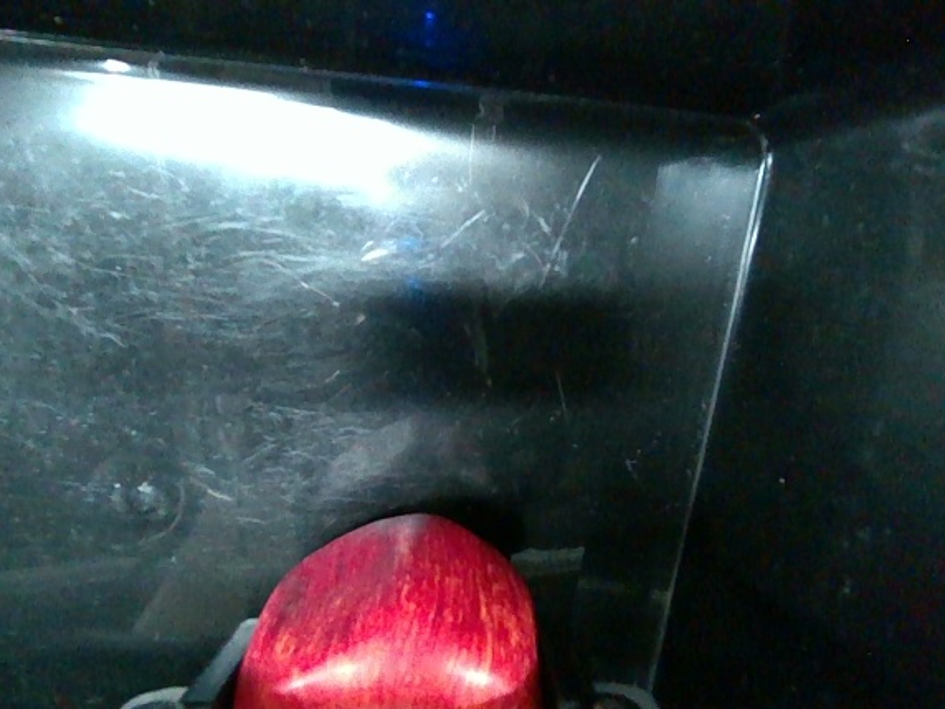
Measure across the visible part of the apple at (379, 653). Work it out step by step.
True span ≈ 5.6 cm
Edge pixels: (246, 653), (537, 653)
Span in pixels = 537 − 246 = 291 px
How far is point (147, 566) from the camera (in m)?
0.179
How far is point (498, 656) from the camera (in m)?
0.117
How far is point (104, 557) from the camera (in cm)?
17.8
